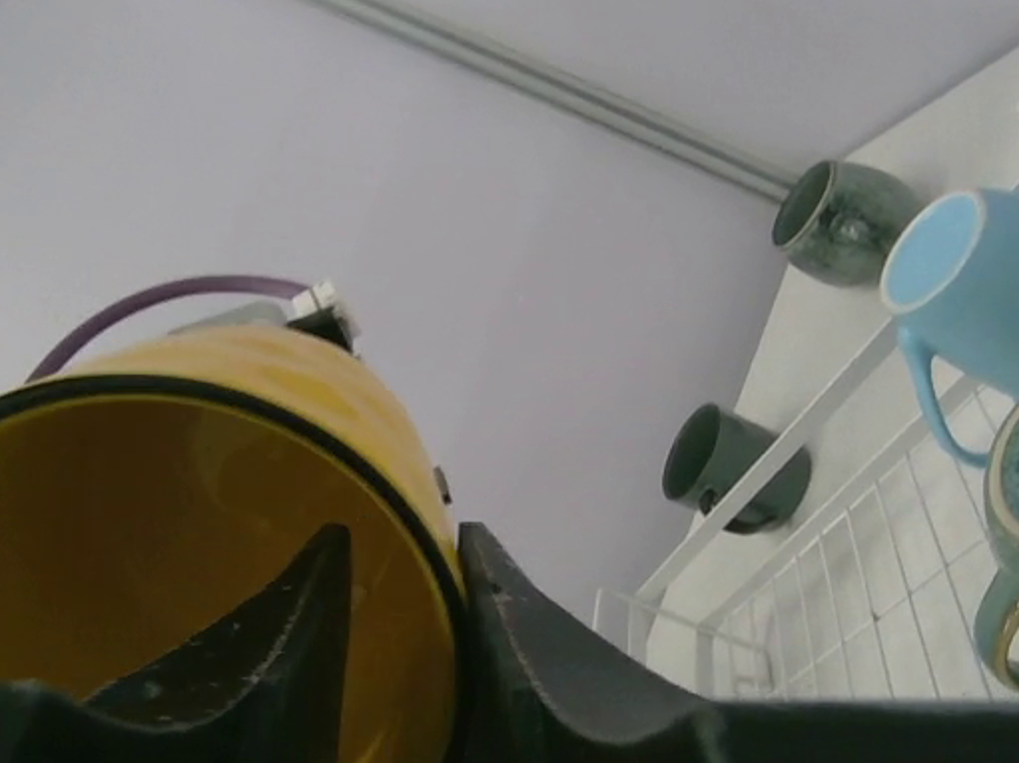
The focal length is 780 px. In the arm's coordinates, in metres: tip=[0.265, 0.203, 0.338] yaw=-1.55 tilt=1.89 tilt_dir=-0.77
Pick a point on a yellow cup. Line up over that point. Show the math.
Yellow cup: at (100, 510)
Where the gripper would land: (403, 535)
Error right in the picture: about -0.021 m
Error up in the picture: about 0.002 m
Picture right, in the arm's axes = (cos(yaw), sin(yaw)) = (cos(-1.55), sin(-1.55)) = (0.021, -1.000)
Picture up, in the arm's axes = (-sin(yaw), cos(yaw)) = (1.000, 0.021)
Move = error right * picture right + error up * picture up = -0.021 * (0.021, -1.000) + 0.002 * (1.000, 0.021) = (0.002, 0.021) m
Target = tip + move = (0.265, 0.203) + (0.002, 0.021) = (0.267, 0.224) m
Length of the move = sqrt(0.002^2 + 0.021^2) = 0.021 m
Lined up before the move (within 0.02 m)? 0.021 >= 0.02, so no
